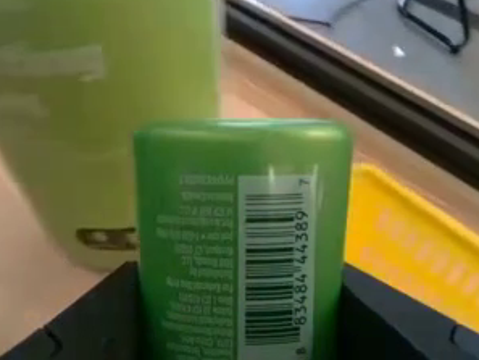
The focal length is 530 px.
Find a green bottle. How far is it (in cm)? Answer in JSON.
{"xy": [241, 180], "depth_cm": 7.8}
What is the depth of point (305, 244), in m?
0.081
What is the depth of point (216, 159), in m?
0.078
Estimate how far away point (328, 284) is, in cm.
8.5
